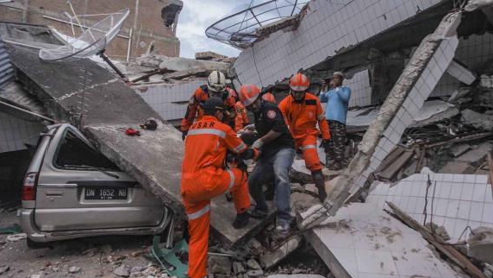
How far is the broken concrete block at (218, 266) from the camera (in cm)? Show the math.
Edge pixels: (208, 265), (231, 265)
Real size: about 24.5 cm
Size in the image = 231 - 208 = 23 px
Focal length: about 310 px
Depth = focal length * real size / size in the image = 310 * 24.5 / 23 = 330.2 cm
